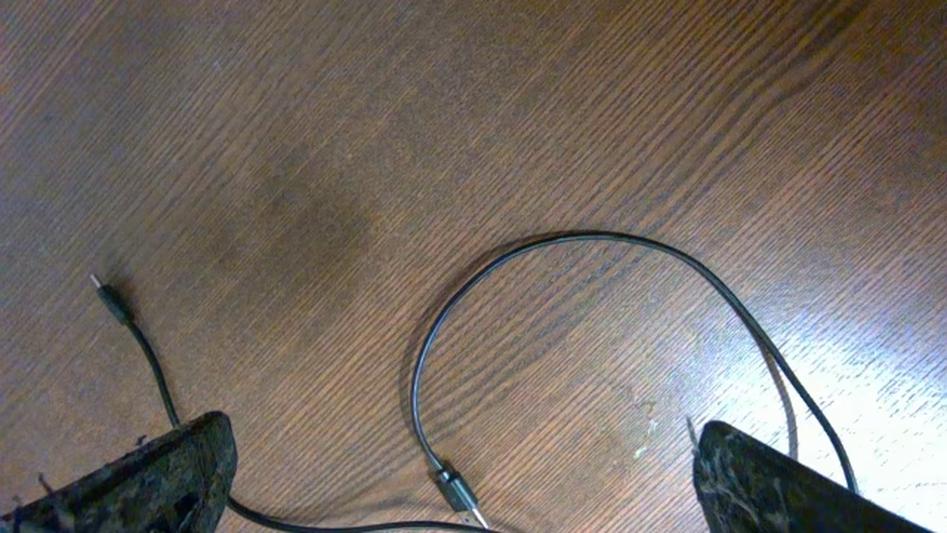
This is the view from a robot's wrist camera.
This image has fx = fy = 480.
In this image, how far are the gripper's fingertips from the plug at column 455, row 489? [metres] about 0.154 meters
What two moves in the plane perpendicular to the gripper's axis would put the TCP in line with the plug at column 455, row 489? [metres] left: 0.007 meters, down: 0.123 meters
